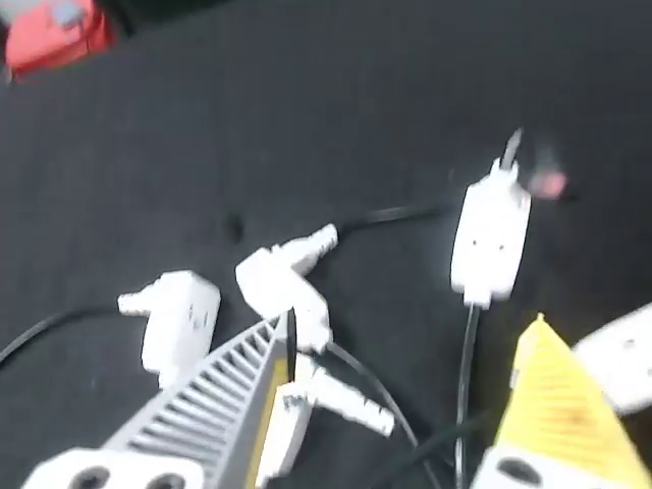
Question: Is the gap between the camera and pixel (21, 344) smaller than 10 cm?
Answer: No.

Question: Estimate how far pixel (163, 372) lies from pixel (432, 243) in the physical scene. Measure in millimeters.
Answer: My estimate is 149 mm.

